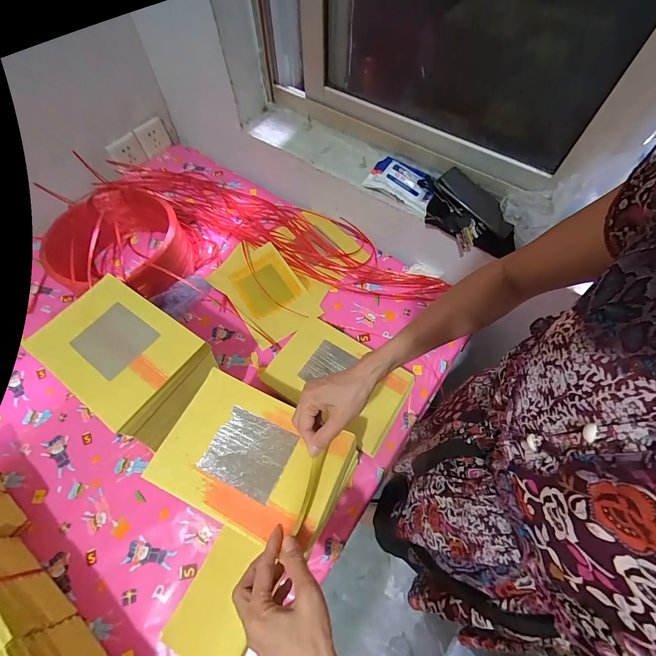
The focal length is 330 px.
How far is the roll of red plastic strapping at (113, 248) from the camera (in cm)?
74.3
